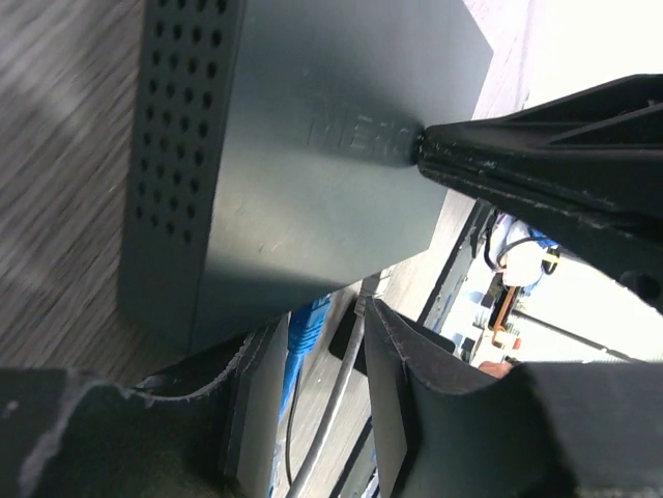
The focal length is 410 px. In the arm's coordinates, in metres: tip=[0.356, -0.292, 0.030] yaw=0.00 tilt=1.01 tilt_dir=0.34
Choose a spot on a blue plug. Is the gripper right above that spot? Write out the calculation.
Blue plug: at (305, 334)
Spot straight below the gripper: (323, 301)
Gap right in the image ≈ -0.012 m
Gap up in the image ≈ -0.007 m
Image right, in the arm's axes = (cos(yaw), sin(yaw)) = (cos(0.00), sin(0.00)) = (1.000, 0.000)
Image up, in the arm's axes = (-sin(yaw), cos(yaw)) = (0.000, 1.000)
Move = gap right * image right + gap up * image up = -0.012 * (1.000, 0.000) + (-0.007) * (0.000, 1.000) = (-0.012, -0.007) m
Goal = tip + move = (0.356, -0.292) + (-0.012, -0.007) = (0.344, -0.299) m
Length of the move = sqrt((-0.012)^2 + (-0.007)^2) = 0.014 m
Lined up (within 0.02 m)? 0.014 < 0.02, so yes
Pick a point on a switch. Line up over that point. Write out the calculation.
Switch: at (311, 176)
Spot straight below the gripper: (323, 301)
Gap right in the image ≈ -0.022 m
Gap up in the image ≈ 0.060 m
Image right, in the arm's axes = (cos(yaw), sin(yaw)) = (cos(0.00), sin(0.00)) = (1.000, 0.000)
Image up, in the arm's axes = (-sin(yaw), cos(yaw)) = (0.000, 1.000)
Move = gap right * image right + gap up * image up = -0.022 * (1.000, 0.000) + 0.060 * (0.000, 1.000) = (-0.022, 0.060) m
Goal = tip + move = (0.356, -0.292) + (-0.022, 0.060) = (0.334, -0.232) m
Length of the move = sqrt((-0.022)^2 + 0.060^2) = 0.064 m
Lined up before the move (within 0.02 m)? 0.064 >= 0.02, so no
